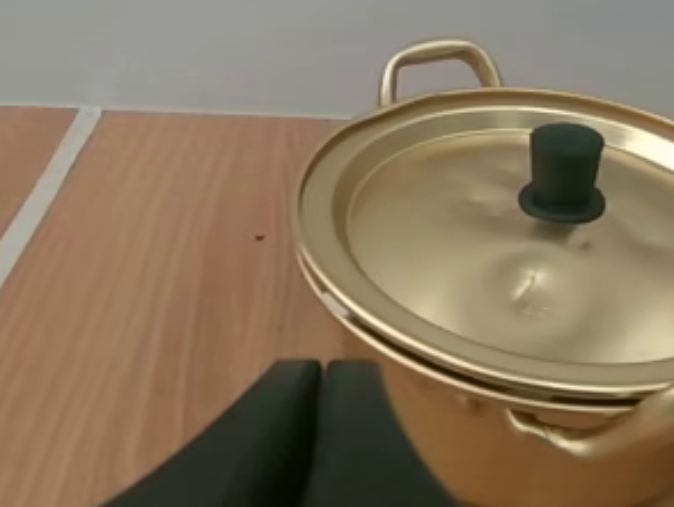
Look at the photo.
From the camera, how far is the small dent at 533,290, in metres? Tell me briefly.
From where the picture was taken, the small dent at 533,290 is about 0.253 m away.
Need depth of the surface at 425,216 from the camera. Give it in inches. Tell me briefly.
Looking through the camera, the surface at 425,216 is about 11.2 in away.
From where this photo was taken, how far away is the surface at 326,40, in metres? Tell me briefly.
Looking through the camera, the surface at 326,40 is about 0.468 m away.
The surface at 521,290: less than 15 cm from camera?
no
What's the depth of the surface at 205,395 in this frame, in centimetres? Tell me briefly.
The surface at 205,395 has a depth from the camera of 32.1 cm.
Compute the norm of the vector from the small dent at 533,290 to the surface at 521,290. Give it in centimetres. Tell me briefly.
The Euclidean distance from the small dent at 533,290 to the surface at 521,290 measures 0.3 cm.
